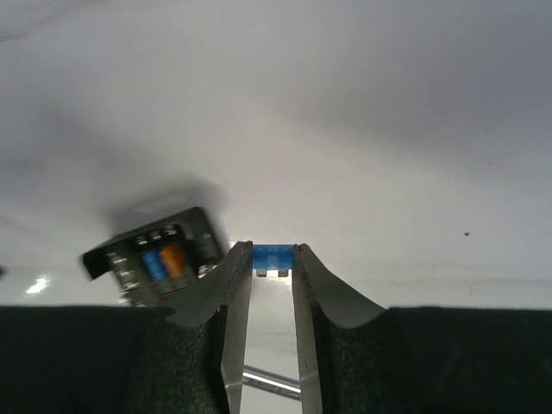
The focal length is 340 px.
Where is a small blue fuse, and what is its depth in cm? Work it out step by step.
Pixel: (274, 255)
Endpoints: (273, 244), (273, 270)
Size in the image = 270 - 244 = 26 px
True size ≈ 1.1 cm
Depth = focal length × true size / size in the image = 340 × 1.1 / 26 = 14.4 cm
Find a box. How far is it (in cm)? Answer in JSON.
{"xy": [159, 260], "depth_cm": 22.1}
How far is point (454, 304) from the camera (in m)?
0.226
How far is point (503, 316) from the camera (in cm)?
3.4
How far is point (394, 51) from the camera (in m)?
0.186
